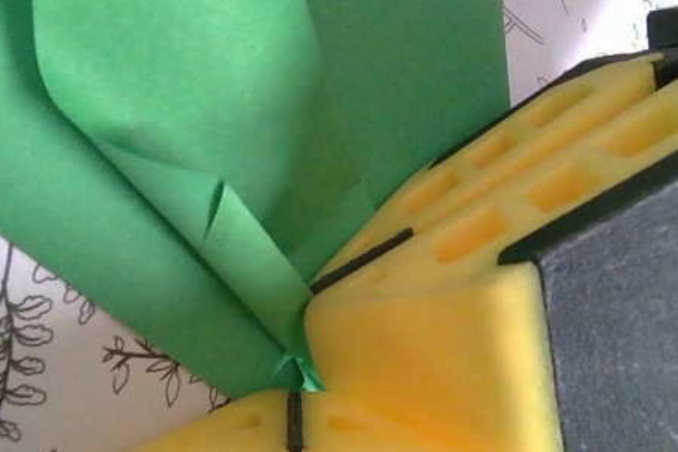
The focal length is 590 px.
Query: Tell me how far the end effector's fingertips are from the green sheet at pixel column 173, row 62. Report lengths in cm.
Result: That's about 5.9 cm.
